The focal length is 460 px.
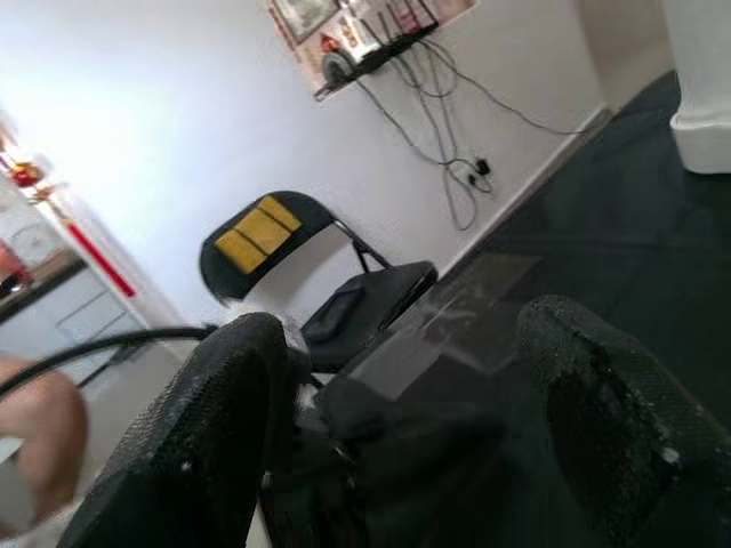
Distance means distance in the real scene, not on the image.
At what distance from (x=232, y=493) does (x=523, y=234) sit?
44.8 centimetres

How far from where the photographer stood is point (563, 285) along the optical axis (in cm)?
36.9

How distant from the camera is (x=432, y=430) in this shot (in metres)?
0.294

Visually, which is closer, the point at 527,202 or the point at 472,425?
the point at 472,425

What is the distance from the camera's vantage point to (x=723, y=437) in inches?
2.30

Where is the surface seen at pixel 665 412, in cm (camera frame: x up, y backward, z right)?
(-1.9, -6.3, 4.1)

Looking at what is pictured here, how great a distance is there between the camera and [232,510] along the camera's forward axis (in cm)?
6.9

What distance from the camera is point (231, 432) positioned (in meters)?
0.070

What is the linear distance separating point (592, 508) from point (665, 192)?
413 mm

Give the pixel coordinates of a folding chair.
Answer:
(295, 238)

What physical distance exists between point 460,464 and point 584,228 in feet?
0.869

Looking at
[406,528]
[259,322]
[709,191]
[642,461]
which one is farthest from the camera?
[709,191]

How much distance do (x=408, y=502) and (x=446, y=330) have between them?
0.180 metres

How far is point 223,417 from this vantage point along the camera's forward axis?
6.8 cm

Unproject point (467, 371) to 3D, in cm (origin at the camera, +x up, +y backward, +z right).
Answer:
(-7.4, -33.9, 7.5)

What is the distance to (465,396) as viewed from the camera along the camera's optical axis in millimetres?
312

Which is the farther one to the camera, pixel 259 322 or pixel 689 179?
pixel 689 179

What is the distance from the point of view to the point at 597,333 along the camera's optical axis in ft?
0.253

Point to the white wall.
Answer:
[150, 125]
